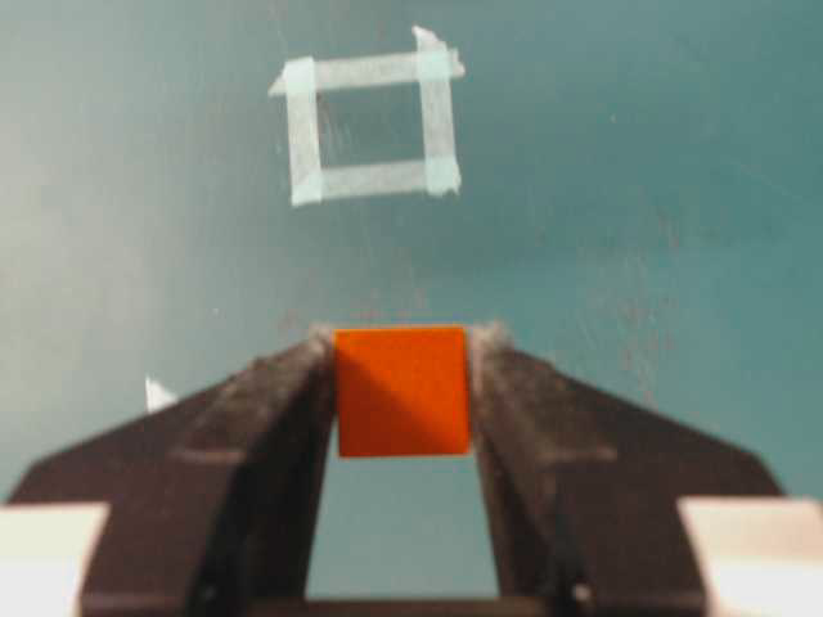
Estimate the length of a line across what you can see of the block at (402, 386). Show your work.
Actual span ≈ 2.4 cm
Edges: (400, 328), (405, 456)
Apparent span = √((405 - 400)² + (456 - 328)²) = 128 px
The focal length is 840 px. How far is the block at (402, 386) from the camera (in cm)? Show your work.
Distance = focal length · actual span / apparent span = 840 · 2.4 / 128 = 15.8 cm
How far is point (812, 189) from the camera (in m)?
0.309
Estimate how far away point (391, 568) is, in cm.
29.0
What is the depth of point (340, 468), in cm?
29.8
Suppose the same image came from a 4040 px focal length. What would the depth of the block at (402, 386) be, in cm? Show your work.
Distance = focal length · actual span / apparent span = 4040 · 2.4 / 128 = 75.8 cm
